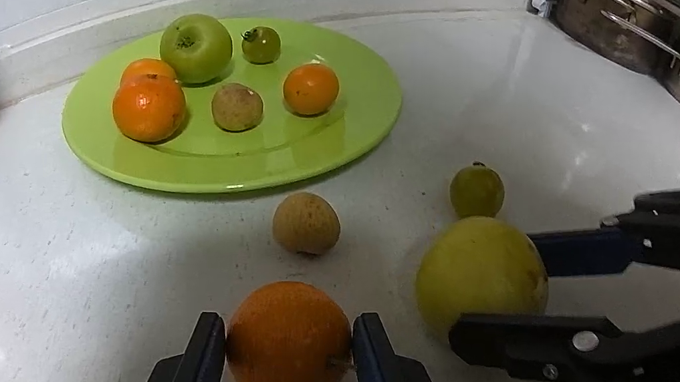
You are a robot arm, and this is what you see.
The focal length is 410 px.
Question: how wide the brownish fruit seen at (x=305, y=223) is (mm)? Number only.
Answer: 28

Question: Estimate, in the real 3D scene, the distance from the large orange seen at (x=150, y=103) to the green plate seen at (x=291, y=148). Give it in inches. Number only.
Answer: 3.1

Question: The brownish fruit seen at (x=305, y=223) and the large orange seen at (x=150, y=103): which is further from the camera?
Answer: large orange

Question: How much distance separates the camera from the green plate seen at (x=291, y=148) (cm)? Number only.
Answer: 21.2

